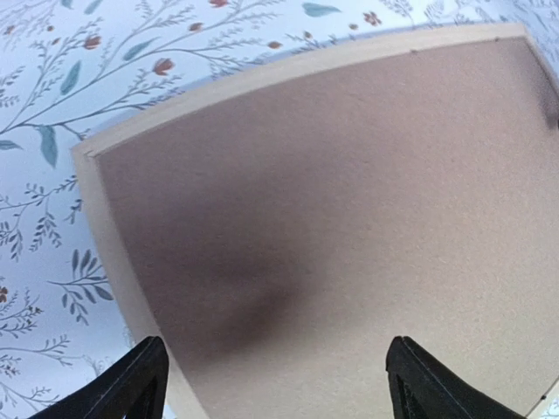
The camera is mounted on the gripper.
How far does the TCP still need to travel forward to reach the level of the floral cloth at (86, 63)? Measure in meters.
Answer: Estimated 0.143 m.
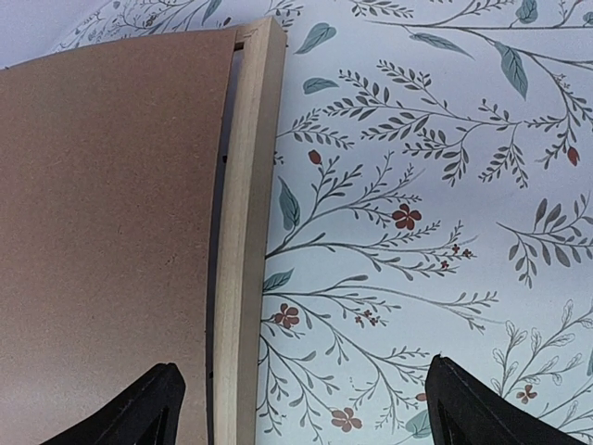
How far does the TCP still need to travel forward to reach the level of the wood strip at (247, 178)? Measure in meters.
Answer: Estimated 0.105 m.
